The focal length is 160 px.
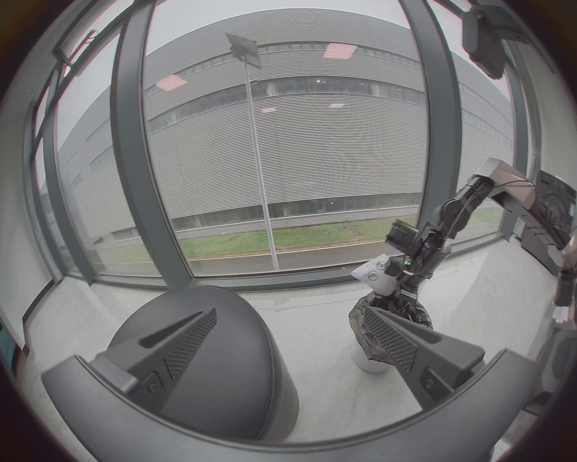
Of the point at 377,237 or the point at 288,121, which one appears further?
the point at 377,237

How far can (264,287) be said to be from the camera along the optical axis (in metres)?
0.825

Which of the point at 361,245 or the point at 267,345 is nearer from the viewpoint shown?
the point at 267,345

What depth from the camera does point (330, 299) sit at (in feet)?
2.411

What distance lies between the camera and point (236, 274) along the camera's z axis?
0.896 meters

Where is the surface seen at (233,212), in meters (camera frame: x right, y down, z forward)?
(-0.268, -0.100, 0.736)

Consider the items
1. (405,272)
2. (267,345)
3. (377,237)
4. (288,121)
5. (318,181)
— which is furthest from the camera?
(377,237)

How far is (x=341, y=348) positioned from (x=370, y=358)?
24.3 centimetres

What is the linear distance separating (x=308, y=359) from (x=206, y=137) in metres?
1.001

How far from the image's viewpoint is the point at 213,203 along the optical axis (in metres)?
0.712

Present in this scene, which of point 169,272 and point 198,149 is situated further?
point 169,272

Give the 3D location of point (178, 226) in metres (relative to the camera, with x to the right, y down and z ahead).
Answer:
(-0.610, -0.037, 0.753)

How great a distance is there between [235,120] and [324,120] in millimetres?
374

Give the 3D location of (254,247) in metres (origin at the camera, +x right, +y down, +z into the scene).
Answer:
(-0.184, 0.077, 0.822)

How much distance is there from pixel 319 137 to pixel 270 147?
21.3cm

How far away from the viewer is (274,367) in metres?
0.151

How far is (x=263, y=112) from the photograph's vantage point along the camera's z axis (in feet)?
1.789

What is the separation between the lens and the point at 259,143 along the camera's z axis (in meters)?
0.603

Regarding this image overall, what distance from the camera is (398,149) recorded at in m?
0.605

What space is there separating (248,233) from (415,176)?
93.5cm

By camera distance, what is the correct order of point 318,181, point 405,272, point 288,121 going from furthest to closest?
point 318,181, point 288,121, point 405,272

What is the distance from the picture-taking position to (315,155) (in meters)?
0.630

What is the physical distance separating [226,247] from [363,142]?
0.860m
